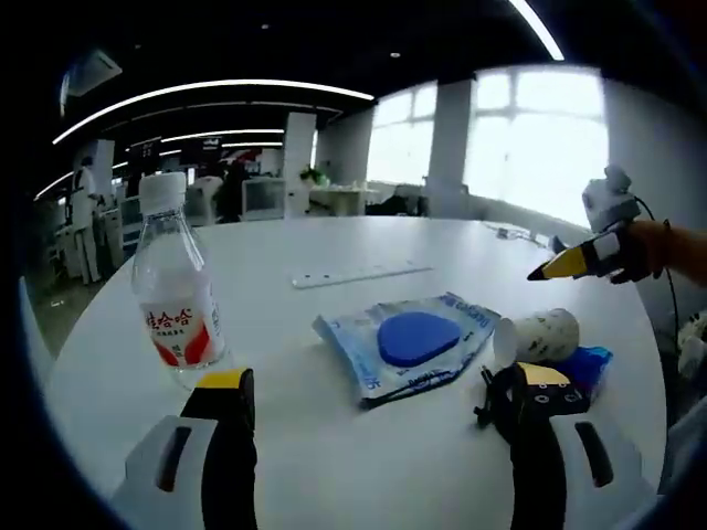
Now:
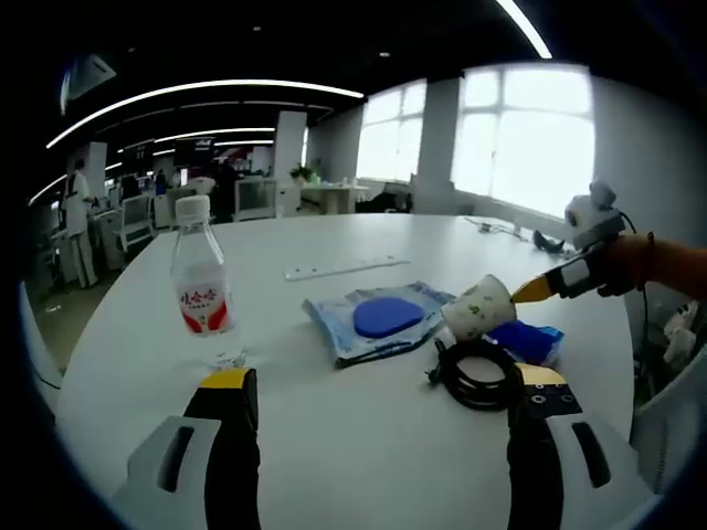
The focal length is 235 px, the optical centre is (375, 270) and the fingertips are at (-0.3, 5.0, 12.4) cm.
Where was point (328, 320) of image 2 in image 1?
[347, 344]
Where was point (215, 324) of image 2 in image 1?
[196, 355]
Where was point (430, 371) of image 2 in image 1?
[478, 409]
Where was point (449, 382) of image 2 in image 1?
[501, 422]
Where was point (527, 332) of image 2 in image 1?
[580, 356]
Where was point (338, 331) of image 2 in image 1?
[361, 358]
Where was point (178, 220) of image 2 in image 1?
[142, 207]
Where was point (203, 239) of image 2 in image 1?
[177, 236]
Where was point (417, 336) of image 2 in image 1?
[456, 363]
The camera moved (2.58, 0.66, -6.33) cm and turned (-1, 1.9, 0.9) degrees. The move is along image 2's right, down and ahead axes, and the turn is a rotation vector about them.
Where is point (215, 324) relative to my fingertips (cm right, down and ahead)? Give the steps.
Same point in image 1: (196, 355)
Lens distortion: too large to triangulate
Estimated depth ≈ 16.6 cm
Right of the camera ≈ -13.9 cm
Down from the camera ≈ 4.6 cm
From the fingertips = (right, down, depth) - fingertips = (-13.9, 4.6, 16.6) - (-0.3, 5.0, 12.4) = (-13.6, -0.4, 4.2) cm
Between the fingers? no
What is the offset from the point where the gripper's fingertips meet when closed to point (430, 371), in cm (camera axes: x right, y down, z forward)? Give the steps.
Same point in image 1: (478, 409)
Lens distortion: too large to triangulate
Estimated depth ≈ 24.3 cm
Right of the camera ≈ 6.1 cm
Down from the camera ≈ 11.4 cm
From the fingertips = (right, down, depth) - fingertips = (6.1, 11.4, 24.3) - (-0.3, 5.0, 12.4) = (6.4, 6.4, 11.9) cm
Between the fingers? no
